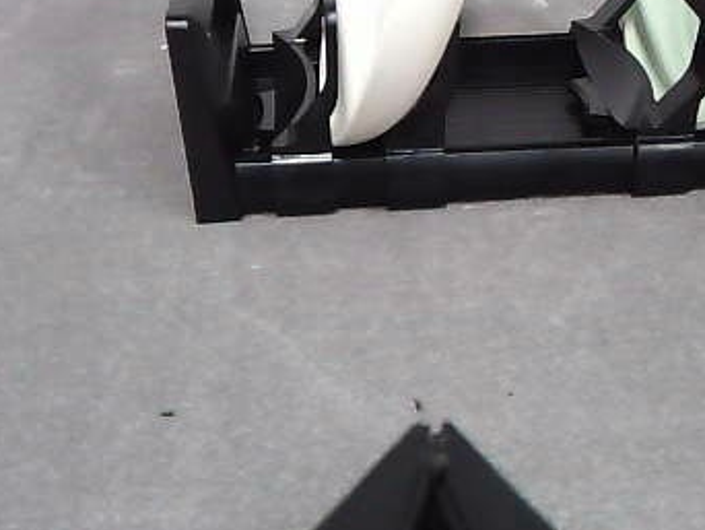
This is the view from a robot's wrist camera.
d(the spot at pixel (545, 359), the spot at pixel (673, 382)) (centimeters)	3.9
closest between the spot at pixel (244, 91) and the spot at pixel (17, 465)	spot at pixel (17, 465)
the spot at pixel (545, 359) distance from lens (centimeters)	28.8
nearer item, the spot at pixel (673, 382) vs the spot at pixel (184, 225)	spot at pixel (673, 382)
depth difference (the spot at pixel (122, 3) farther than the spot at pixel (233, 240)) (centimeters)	18.2
